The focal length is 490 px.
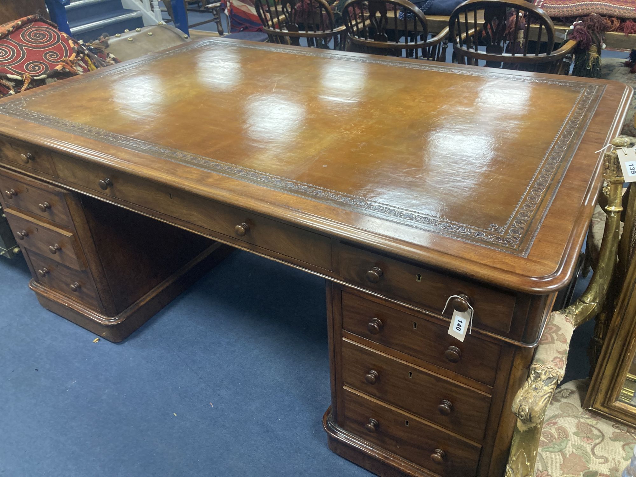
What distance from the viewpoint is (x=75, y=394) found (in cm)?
173

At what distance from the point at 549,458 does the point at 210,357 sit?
124 cm

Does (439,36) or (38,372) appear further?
(439,36)

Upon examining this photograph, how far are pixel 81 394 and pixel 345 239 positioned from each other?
1.30 metres

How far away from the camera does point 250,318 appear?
79.6 inches

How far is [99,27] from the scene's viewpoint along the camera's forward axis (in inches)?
129

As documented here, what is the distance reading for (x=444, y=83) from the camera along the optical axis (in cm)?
165

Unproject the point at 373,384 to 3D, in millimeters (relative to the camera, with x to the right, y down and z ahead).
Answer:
(141, 374, 1247)

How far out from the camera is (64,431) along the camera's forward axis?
5.25 ft

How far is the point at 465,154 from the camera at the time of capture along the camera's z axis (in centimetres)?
120

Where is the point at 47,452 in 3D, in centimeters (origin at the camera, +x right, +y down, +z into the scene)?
(-86, 68, 154)

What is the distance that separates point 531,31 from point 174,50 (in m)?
2.03

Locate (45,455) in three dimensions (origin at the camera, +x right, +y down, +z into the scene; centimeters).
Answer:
(-85, 68, 153)

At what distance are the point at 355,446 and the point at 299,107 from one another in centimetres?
102

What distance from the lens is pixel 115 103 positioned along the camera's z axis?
1.62 m

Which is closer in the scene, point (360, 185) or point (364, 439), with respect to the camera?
point (360, 185)

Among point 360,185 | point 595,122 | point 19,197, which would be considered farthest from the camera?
point 19,197

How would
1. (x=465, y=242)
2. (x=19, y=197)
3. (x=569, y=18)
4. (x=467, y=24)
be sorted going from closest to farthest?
(x=465, y=242) < (x=19, y=197) < (x=467, y=24) < (x=569, y=18)

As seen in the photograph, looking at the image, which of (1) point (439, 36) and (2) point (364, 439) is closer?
(2) point (364, 439)

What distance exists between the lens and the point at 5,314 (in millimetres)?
2086

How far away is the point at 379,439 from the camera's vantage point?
4.42 ft

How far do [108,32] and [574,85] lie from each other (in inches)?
119

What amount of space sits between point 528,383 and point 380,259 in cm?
35
